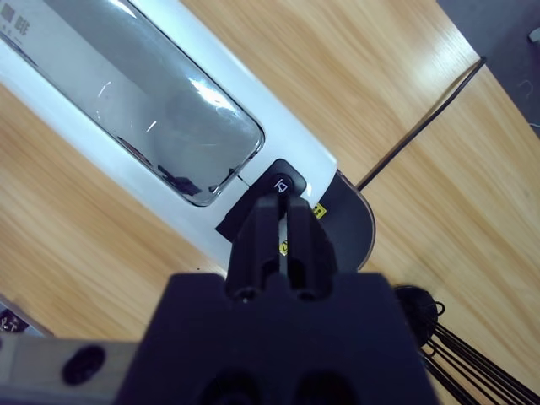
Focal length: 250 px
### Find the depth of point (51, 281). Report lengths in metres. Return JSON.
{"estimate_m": 0.320}

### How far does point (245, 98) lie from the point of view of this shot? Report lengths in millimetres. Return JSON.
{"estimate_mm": 120}

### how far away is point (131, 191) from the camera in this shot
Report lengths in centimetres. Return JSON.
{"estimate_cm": 12.7}

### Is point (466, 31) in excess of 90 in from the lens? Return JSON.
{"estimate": false}

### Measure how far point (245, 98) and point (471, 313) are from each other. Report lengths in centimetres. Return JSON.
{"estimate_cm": 48.9}

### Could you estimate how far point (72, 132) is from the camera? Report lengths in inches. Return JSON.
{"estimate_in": 4.6}

